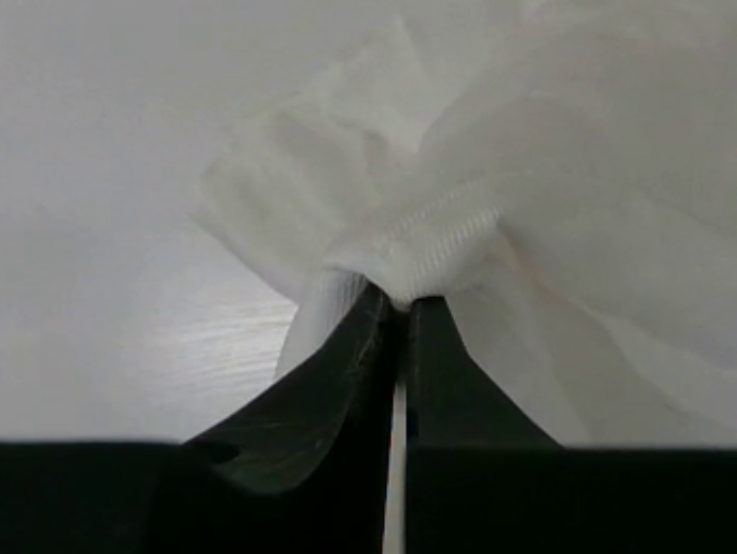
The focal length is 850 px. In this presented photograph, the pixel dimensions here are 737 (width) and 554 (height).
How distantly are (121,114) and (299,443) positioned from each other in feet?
1.598

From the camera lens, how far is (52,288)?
21.28 inches

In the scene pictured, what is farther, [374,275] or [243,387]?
[243,387]

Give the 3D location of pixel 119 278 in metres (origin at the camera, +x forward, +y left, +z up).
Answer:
(0.527, 0.150, 0.000)

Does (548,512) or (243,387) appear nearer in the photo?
(548,512)

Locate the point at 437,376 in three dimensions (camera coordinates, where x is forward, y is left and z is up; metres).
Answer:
(0.099, -0.008, -0.011)

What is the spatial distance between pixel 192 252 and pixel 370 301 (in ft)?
1.300

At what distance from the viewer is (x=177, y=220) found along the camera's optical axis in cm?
51.7

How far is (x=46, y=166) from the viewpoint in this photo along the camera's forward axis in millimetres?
545

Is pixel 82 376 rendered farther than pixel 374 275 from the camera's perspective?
Yes

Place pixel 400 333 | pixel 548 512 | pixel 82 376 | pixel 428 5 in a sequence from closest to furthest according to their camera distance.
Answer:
1. pixel 548 512
2. pixel 400 333
3. pixel 428 5
4. pixel 82 376

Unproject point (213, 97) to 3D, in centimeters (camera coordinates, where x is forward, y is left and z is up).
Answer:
(51.2, 9.3, 10.9)

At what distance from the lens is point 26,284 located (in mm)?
546

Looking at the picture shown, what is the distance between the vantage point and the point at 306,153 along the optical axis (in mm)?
496

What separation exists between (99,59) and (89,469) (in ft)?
1.791

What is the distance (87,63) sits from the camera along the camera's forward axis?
540 millimetres

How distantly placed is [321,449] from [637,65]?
0.413 m

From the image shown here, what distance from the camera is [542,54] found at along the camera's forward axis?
0.478 meters

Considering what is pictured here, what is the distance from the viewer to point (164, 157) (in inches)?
20.51

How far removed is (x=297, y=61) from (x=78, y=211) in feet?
0.549

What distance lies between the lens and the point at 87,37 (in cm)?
54.0

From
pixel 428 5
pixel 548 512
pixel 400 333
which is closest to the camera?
pixel 548 512

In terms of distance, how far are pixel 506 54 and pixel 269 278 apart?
0.623 ft
